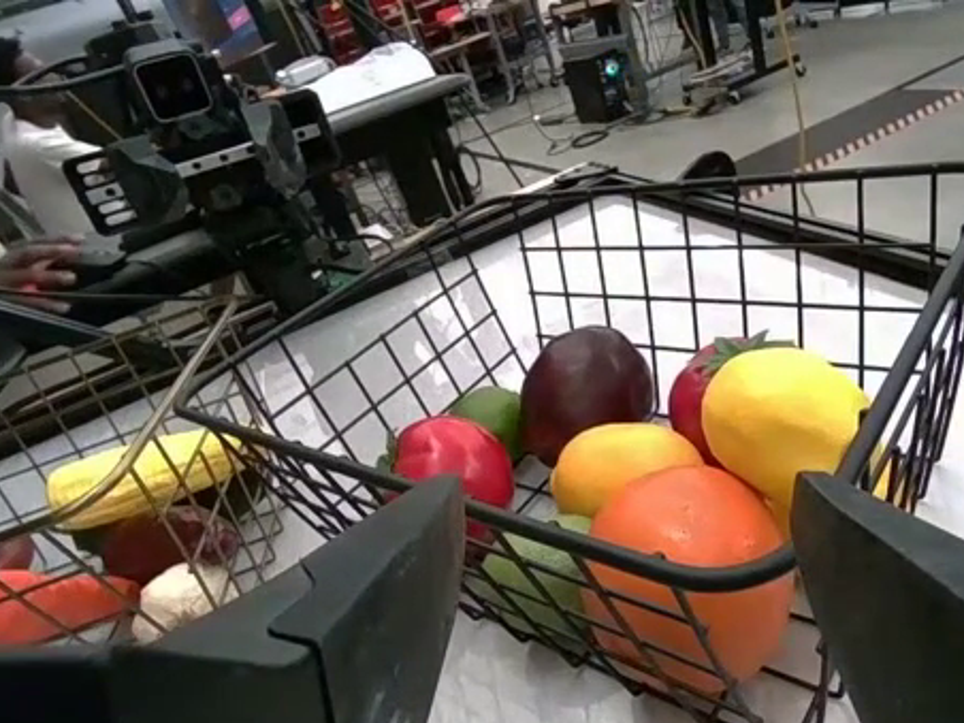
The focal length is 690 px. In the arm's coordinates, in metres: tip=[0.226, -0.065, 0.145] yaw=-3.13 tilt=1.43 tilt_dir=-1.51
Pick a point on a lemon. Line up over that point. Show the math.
Lemon: pixel (781, 416)
Where the gripper would land: below the image
Error right in the image ≈ 0.044 m
Error up in the image ≈ 0.111 m
Image right, in the arm's axes = (cos(yaw), sin(yaw)) = (cos(-3.13), sin(-3.13)) = (-1.000, -0.012)
Image up, in the arm's axes = (-sin(yaw), cos(yaw)) = (0.012, -1.000)
Move = error right × image right + error up × image up = 0.044 × (-1.000, -0.012) + 0.111 × (0.012, -1.000) = (-0.043, -0.112) m
Goal = tip + move = (0.226, -0.065) + (-0.043, -0.112) = (0.183, -0.177) m
Distance to move = √((-0.043)² + (-0.112)²) = 0.120 m
Lined up before the move (within 0.02 m)? 0.120 ≥ 0.02, so no
